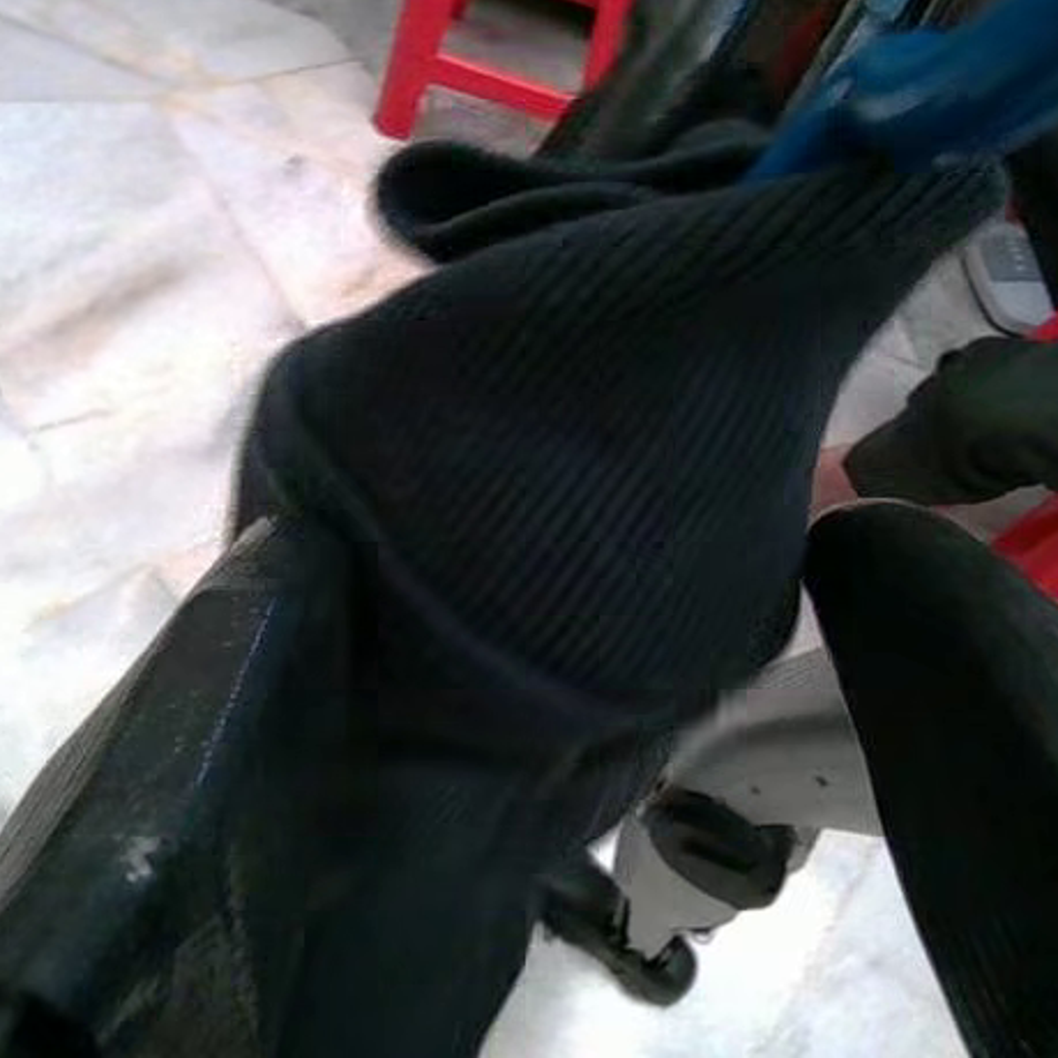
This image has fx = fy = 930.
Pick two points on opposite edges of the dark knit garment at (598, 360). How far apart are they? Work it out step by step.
Actual span ≈ 6.6 cm
Endpoints: (414, 735), (705, 144)
Apparent span = √((705 - 414)² + (735 - 144)²) = 659 px
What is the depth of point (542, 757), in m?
0.10
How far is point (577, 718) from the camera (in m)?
0.09
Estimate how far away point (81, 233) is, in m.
1.04
